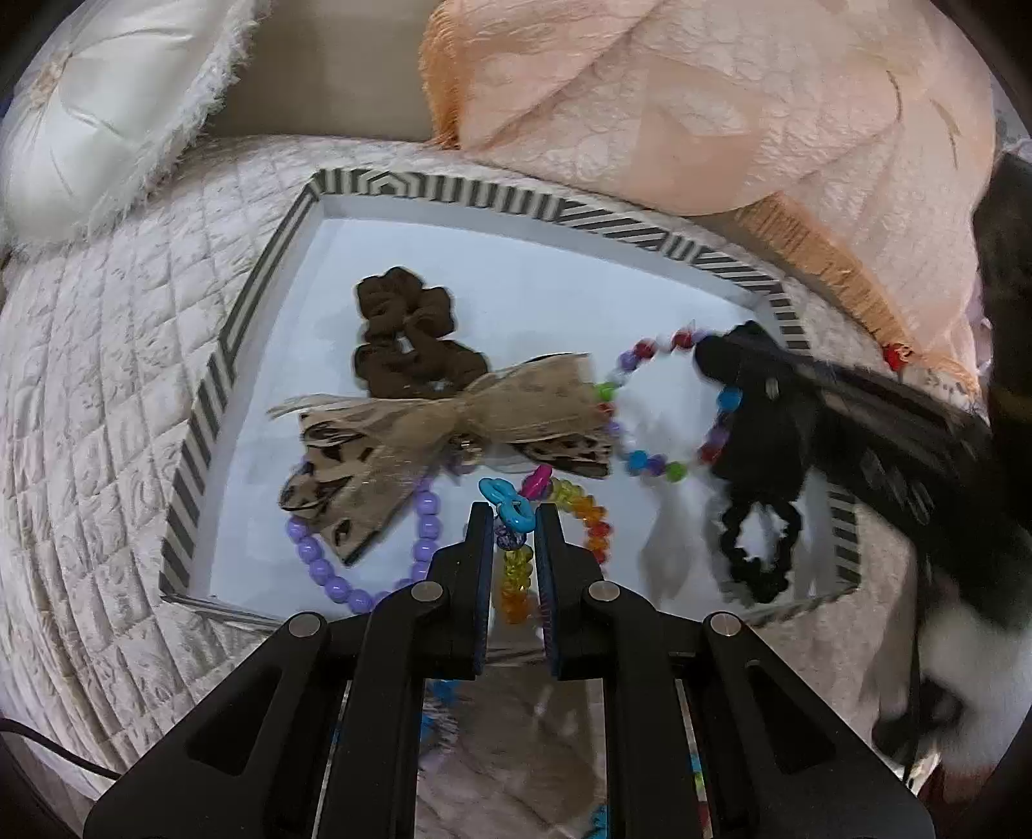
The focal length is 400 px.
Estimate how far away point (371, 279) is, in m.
0.155
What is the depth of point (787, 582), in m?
0.163
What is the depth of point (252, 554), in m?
0.128
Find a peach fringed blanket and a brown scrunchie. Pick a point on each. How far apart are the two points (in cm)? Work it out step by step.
Peach fringed blanket: at (696, 121), depth ≈ 21.7 cm
Brown scrunchie: at (395, 304), depth ≈ 15.3 cm
Offset in the image plane ≈ 26.7 cm
Depth offset = 21.7 − 15.3 = 6.4 cm
Distance = √(offset in the image plane² + depth offset²) = √(26.7² + 6.4²) = 27.5 cm
